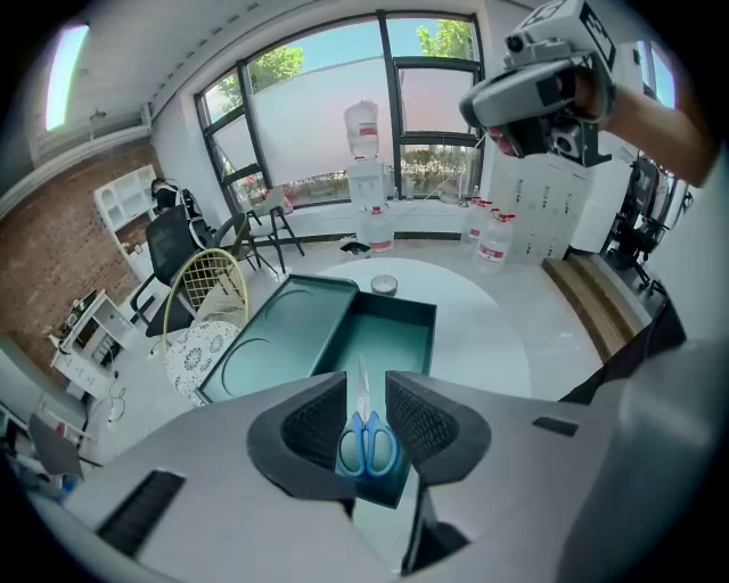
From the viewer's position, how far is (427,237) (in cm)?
209.0

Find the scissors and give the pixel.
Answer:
(367, 443)

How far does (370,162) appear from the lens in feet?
4.539

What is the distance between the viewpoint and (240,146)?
184.9 centimetres

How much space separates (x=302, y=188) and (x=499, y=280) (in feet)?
9.142

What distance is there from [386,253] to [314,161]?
1682 millimetres

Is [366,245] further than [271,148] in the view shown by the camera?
No

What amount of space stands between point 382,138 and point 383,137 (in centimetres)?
1.9

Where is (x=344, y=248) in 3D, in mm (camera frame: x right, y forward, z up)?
(-204, 1686, 402)

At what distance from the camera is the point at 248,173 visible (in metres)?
2.120

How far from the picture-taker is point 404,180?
1.965 meters

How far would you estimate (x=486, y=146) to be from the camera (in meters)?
1.341

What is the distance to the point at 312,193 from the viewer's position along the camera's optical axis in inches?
91.09

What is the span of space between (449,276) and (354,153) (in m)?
1.619

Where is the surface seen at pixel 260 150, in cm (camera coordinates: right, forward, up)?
(-150.7, 185.9, 199.3)

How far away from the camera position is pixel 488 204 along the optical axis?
141.9 centimetres

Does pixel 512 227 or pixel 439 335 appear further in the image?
pixel 512 227

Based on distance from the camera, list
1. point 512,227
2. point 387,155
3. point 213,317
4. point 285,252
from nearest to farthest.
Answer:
point 512,227, point 213,317, point 387,155, point 285,252
